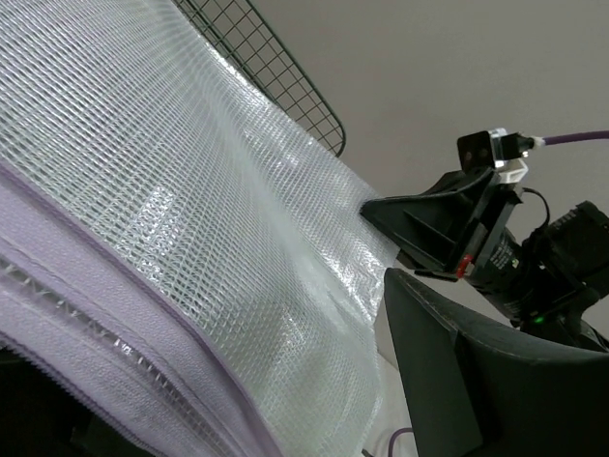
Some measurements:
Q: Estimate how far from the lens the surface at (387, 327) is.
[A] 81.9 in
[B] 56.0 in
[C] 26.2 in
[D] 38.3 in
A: C
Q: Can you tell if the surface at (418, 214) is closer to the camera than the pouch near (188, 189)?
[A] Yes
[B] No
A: B
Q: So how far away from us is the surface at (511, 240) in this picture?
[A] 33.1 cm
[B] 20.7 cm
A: A
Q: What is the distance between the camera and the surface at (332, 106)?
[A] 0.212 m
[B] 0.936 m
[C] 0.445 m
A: C
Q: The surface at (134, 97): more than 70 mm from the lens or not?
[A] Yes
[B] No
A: A
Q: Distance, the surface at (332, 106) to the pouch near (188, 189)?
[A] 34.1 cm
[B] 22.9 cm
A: A
